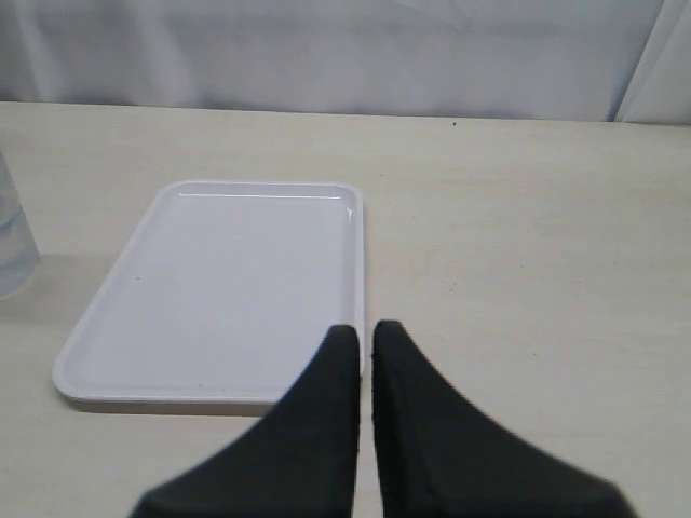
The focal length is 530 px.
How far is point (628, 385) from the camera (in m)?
0.357
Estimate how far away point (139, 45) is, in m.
0.700
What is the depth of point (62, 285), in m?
0.422
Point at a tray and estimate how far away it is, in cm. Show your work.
Pixel: (224, 291)
Edge pixels: (99, 291), (363, 294)
Size in the image = √((363 - 99)² + (294 - 291)²) = 264 px
Actual size ≈ 19.9 cm
Depth = focal length × actual size / size in the image = 530 × 19.9 / 264 = 40.0 cm
